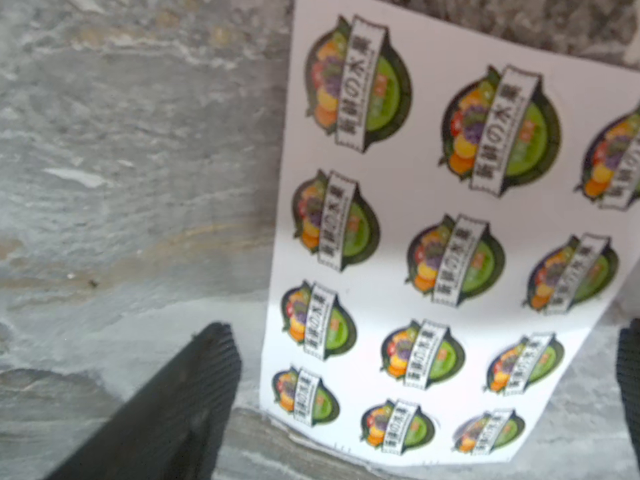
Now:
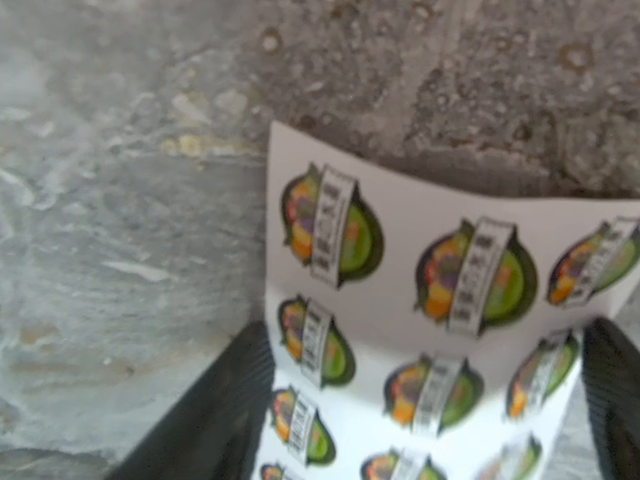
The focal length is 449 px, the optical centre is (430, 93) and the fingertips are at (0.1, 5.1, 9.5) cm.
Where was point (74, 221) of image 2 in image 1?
[10, 127]
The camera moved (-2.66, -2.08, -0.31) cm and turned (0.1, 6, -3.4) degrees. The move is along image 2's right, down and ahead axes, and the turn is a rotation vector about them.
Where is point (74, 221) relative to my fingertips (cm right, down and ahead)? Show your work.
In image 1: (10, 127)
Lens distortion: small
With the camera's turn undone = (10, 127) rotated by (-0.1, -6, 3.4) degrees = (-90, 102)
Shift in x = -90 - 74 = -164 px
Pixels from centre = -90 - 430 = -520 px
Depth = (focal length * move right - pixels from centre * move ahead) / shift = (449 * (-2.66) - (-520) * (-0.31)) / (-164) = (-1194.34 - 161.2) / (-164) = -1355.54 / (-164) = 8.3 cm
Right of the camera = (x - centre x) * depth / focal length = (74 - 430) * 8.3 / 449 = -6.6 cm
Down from the camera = (y - centre y) * depth / focal length = (221 - 93) * 8.3 / 449 = 2.4 cm
From the fingertips = (right, down, depth) - fingertips = (-6.6, 2.4, 8.3) - (0.1, 5.1, 9.5) = (-6.7, -2.7, -1.2) cm
Would closing now pinch that exact spot? no
